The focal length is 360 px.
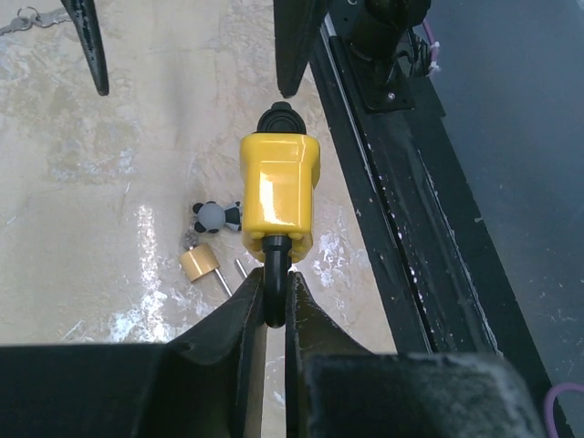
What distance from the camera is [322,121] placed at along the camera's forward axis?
42.5 cm

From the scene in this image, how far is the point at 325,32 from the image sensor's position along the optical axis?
48.5 centimetres

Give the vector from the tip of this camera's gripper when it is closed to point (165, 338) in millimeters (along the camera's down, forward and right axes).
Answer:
(75, 154, -105)

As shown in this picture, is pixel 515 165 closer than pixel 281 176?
No

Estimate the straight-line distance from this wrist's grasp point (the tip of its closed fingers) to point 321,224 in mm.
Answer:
230

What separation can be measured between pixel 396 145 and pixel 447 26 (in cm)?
25.1

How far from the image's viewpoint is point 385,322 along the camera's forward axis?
0.350 metres

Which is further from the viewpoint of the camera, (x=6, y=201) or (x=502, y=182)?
(x=502, y=182)

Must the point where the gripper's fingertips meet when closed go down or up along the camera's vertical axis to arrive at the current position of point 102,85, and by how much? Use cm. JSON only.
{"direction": "up", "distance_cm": 8.3}

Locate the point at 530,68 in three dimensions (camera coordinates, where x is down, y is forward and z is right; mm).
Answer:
(-232, 533, 353)

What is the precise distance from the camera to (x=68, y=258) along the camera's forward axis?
0.308 meters

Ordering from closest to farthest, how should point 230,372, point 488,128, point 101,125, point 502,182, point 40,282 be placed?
1. point 230,372
2. point 40,282
3. point 101,125
4. point 502,182
5. point 488,128

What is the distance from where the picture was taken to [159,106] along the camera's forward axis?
0.385 meters

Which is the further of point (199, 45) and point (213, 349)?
point (199, 45)

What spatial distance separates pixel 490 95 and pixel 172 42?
426 mm

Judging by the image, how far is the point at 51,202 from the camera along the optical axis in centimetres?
32.3

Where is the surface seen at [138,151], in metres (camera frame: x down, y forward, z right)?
(-0.071, 0.359, -0.162)

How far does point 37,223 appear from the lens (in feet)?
1.029

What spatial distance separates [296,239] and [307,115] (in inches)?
13.16

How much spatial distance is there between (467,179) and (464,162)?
23 millimetres

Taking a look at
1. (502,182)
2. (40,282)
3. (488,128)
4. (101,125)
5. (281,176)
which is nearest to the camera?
(281,176)

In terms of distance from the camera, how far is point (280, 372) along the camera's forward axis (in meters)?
0.312

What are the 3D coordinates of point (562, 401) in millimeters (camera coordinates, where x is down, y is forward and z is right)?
(178, 350, 263)

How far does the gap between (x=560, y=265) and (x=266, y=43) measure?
447 millimetres

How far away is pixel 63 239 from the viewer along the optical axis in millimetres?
313

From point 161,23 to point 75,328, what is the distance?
358 mm

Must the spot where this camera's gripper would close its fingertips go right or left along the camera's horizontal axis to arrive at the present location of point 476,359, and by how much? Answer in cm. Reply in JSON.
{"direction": "right", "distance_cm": 2.5}
